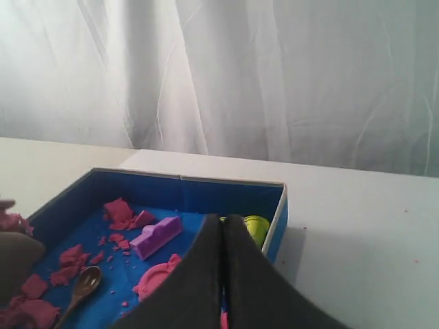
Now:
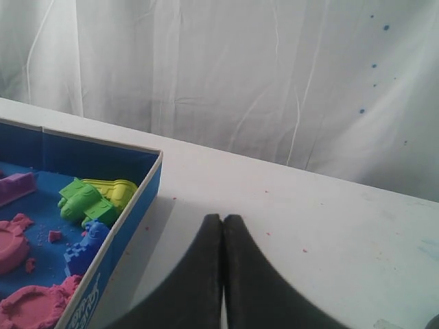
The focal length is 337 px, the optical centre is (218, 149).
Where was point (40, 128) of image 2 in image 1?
[179, 176]
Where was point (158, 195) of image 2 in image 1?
[288, 226]
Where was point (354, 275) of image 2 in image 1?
out of view
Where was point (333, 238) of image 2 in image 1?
out of view
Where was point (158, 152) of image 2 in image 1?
[282, 185]
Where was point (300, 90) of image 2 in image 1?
[427, 91]
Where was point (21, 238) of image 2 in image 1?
hidden
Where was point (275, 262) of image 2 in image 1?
[431, 294]
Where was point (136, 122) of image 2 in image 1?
[253, 151]
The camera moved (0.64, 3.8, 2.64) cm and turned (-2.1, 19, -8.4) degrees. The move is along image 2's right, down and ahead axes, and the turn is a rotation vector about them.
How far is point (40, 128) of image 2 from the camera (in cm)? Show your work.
Same point in image 1: (179, 176)
Lens distortion: small
Corrected for the turn = (179, 176) rotated by (2.1, -19, 8.4) degrees = (54, 150)
Parallax in y = 150 − 128 = 22 px
Pixels from centre = 150 − 149 = 1 px
Depth = (focal length × move down − pixels from centre × move ahead) / parallax = (337 × 3.8 − 1 × 2.64) / 22 = (1280.6 − 2.64) / 22 = 1277.96 / 22 = 58.1 cm
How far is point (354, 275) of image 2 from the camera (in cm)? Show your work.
Same point in image 1: out of view, so can't triangulate
Depth by eye ≈ 52.1 cm
